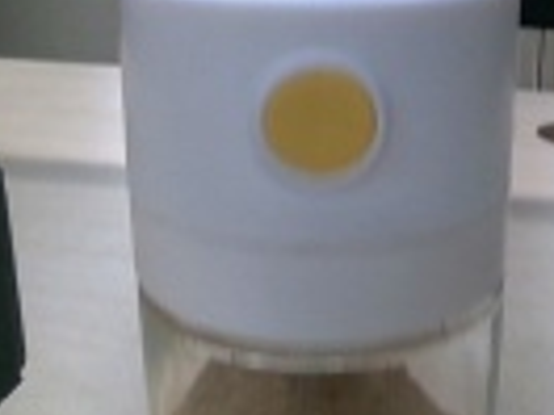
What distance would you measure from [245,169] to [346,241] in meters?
0.016

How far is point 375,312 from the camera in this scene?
127 mm

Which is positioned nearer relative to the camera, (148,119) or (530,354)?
(148,119)

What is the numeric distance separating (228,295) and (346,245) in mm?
18

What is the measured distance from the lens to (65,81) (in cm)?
59.5

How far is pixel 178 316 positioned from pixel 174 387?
1.5cm

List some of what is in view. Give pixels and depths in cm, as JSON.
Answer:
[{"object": "jar", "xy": [321, 287], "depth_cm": 12.4}]

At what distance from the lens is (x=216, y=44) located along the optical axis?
0.114m

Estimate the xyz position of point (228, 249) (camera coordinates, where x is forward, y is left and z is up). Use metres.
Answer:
(0.124, 0.006, -0.005)

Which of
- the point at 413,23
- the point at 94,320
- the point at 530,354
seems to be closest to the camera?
the point at 413,23

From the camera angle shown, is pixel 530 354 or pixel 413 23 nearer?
pixel 413 23

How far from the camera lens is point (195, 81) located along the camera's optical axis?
11.8cm

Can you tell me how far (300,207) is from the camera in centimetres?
11.9

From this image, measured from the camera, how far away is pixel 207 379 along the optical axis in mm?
136

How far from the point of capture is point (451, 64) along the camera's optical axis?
0.115 meters

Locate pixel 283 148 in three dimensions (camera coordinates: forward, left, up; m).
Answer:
(0.116, -0.001, 0.008)

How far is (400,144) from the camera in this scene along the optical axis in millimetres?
116

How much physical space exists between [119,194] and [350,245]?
29.8 centimetres
